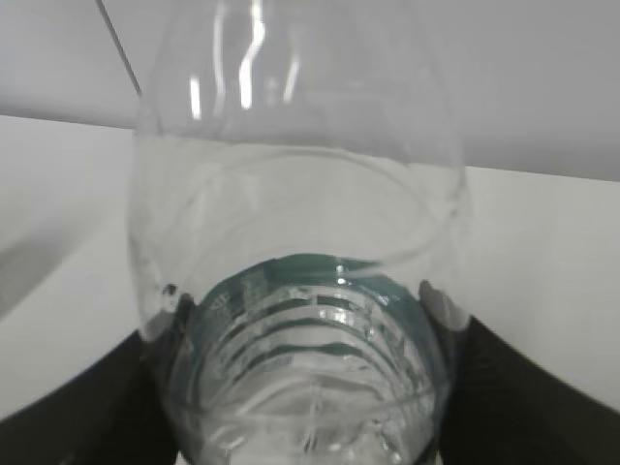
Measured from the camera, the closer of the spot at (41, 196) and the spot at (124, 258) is the spot at (124, 258).
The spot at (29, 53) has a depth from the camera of 47.6 cm.
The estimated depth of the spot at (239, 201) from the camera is 33.9 cm.
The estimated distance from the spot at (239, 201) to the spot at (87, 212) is 12.9 cm.
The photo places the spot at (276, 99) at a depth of 37.6 cm.
